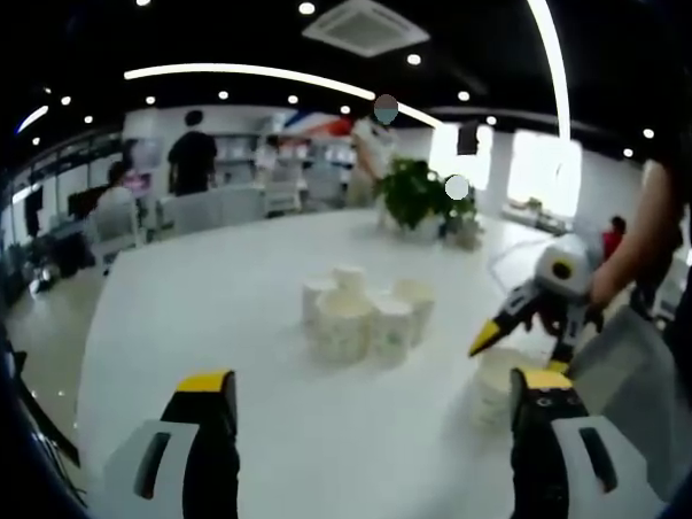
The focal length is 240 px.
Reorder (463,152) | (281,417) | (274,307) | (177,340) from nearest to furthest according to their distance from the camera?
(281,417) → (177,340) → (274,307) → (463,152)

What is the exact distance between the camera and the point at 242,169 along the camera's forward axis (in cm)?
451.5

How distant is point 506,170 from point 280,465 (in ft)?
18.724

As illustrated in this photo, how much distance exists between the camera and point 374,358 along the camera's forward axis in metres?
0.325

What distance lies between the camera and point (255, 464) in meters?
0.163

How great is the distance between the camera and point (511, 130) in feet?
12.565

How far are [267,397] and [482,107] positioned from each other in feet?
17.199

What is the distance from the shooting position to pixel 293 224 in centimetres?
105.2

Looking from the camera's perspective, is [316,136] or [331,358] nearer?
[331,358]

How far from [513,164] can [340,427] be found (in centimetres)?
563.1

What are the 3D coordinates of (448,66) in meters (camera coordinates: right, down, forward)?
(1.468, -2.992, 2.622)

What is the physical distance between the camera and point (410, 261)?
69.3 cm

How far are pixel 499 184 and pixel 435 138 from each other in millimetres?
2008

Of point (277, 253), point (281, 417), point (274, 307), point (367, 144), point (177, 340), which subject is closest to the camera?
point (281, 417)

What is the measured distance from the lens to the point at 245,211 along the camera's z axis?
3.494 ft

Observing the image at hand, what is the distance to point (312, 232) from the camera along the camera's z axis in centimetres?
94.4

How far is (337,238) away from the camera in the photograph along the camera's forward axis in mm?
883

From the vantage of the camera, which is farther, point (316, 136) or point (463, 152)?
point (316, 136)

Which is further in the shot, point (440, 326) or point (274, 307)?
point (274, 307)

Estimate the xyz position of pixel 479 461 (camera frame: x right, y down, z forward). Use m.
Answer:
(0.132, 0.208, 0.159)

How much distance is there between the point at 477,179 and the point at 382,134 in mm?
4243

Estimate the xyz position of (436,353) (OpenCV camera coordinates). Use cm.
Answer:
(13.6, 14.1, 33.3)

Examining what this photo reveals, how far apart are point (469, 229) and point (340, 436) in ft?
2.779
